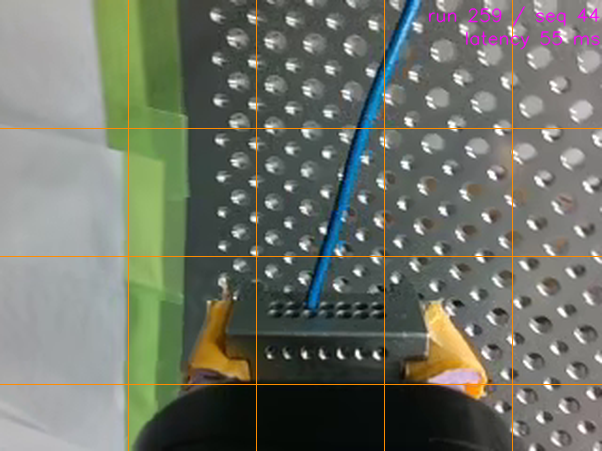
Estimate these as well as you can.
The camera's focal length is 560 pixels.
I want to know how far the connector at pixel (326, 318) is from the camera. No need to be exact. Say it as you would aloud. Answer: twelve centimetres
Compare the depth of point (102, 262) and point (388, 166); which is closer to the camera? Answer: point (388, 166)
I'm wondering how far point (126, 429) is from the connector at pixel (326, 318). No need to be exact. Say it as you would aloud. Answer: thirty-three centimetres
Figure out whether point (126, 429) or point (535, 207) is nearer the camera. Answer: point (535, 207)
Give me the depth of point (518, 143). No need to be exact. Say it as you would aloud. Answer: twenty-five centimetres
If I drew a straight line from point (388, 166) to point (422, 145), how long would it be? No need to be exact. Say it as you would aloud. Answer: two centimetres
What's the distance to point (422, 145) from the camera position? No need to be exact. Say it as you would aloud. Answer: twenty-seven centimetres
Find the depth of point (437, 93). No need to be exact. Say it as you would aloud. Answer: twenty-six centimetres
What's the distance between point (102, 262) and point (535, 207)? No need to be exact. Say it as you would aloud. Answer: twenty-six centimetres
